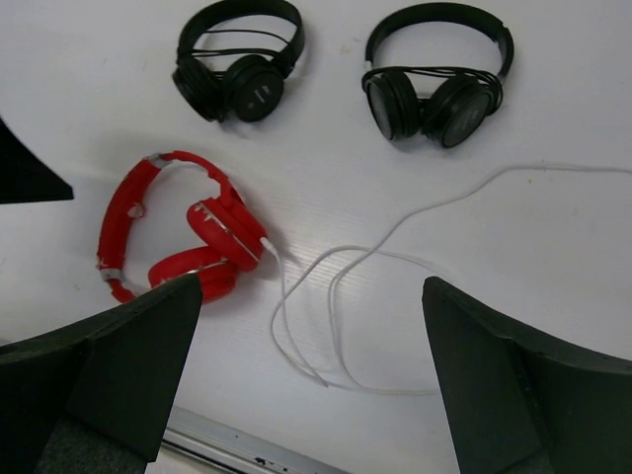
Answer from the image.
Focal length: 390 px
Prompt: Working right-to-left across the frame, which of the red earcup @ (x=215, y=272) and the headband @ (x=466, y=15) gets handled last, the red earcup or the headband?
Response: The red earcup

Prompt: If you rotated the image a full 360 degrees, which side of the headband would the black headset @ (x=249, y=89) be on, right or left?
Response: Left

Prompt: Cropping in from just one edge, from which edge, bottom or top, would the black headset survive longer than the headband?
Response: Top

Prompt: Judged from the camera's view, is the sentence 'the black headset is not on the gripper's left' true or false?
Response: False

